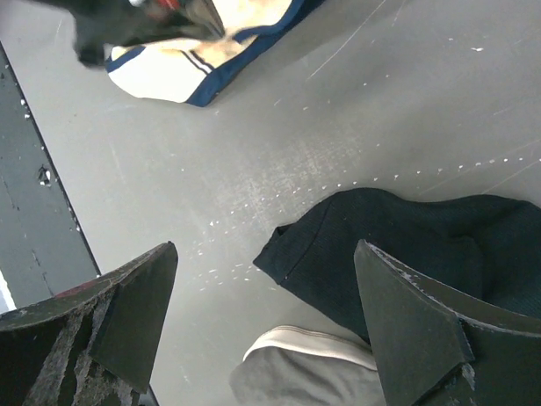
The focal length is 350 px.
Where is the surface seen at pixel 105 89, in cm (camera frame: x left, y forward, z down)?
(15.9, 33.1, -11.0)

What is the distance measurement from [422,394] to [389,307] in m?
0.028

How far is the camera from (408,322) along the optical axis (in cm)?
9.4

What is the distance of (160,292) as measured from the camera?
0.127 meters

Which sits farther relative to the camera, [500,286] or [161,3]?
[500,286]

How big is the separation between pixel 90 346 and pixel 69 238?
316mm

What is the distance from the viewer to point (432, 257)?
0.223m

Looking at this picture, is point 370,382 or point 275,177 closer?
point 370,382

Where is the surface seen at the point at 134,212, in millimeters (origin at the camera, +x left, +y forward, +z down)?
(128, 326, 9)

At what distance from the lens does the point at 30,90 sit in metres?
0.360

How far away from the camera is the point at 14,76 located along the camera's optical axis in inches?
14.51

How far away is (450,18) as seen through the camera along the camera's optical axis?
0.239 meters

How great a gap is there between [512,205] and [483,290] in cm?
6.0

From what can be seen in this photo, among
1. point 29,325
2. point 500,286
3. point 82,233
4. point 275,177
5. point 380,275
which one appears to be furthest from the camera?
point 82,233

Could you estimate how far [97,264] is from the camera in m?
0.341

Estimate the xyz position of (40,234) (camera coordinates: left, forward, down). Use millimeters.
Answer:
(239, 357, 32)

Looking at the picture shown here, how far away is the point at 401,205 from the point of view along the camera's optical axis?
0.238 meters

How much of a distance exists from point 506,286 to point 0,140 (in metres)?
0.480

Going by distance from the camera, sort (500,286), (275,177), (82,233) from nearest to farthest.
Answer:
1. (500,286)
2. (275,177)
3. (82,233)

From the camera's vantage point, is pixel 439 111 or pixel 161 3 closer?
pixel 161 3

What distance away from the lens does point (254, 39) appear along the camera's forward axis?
0.271 m

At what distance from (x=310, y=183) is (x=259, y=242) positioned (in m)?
0.065

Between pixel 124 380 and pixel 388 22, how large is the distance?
272mm
